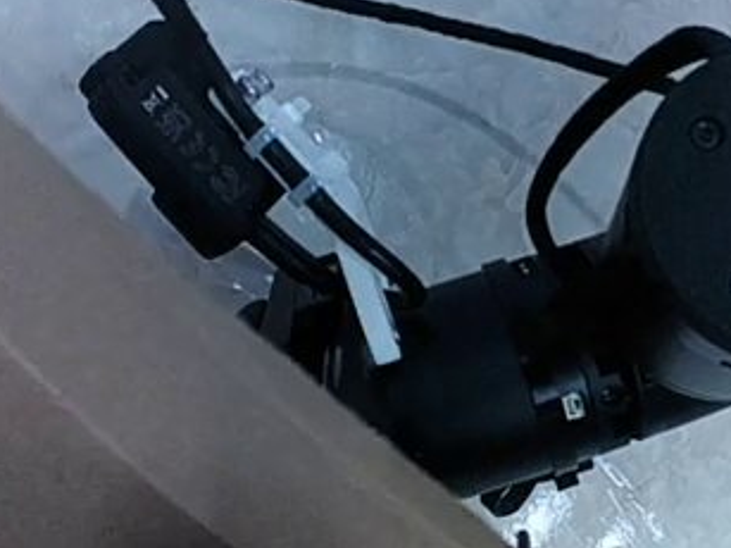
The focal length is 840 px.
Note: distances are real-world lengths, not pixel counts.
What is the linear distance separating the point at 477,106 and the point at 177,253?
14.4 centimetres

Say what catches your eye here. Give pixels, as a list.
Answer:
- paper box (22, 508)

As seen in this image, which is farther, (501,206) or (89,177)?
(501,206)

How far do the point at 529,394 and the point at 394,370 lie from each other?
32 millimetres

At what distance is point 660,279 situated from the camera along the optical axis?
0.422ft

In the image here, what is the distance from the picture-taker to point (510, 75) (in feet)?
1.177

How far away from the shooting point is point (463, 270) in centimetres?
31.9

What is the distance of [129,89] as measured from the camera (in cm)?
18.0

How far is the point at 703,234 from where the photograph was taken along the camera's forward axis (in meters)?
0.127

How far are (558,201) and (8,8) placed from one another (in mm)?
233

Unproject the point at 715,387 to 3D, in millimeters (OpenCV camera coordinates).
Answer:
(69, 24, 156)

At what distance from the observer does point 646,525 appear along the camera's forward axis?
312 millimetres

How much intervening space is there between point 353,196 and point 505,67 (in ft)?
0.651

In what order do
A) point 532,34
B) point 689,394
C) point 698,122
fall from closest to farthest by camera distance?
point 698,122
point 689,394
point 532,34

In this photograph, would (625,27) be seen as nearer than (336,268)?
No

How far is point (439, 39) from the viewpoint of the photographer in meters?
0.350

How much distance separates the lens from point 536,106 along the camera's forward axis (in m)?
0.359

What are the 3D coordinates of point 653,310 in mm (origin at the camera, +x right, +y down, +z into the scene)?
(50, 7, 140)
